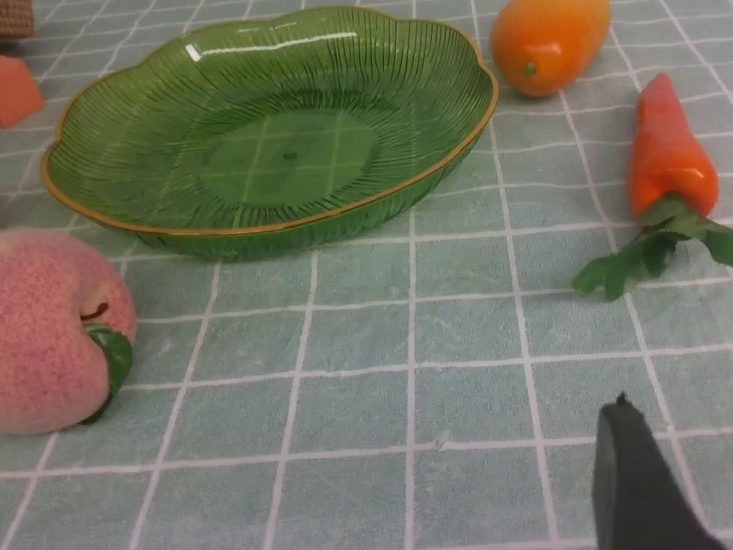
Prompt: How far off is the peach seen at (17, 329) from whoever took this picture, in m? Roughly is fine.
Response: 0.25 m

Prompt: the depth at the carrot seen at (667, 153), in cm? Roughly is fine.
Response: 30 cm

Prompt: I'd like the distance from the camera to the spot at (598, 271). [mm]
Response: 291 mm

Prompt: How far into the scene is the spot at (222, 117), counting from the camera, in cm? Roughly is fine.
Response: 47 cm

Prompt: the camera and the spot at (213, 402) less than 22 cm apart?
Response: No

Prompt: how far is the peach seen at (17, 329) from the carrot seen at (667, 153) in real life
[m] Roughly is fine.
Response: 0.27 m

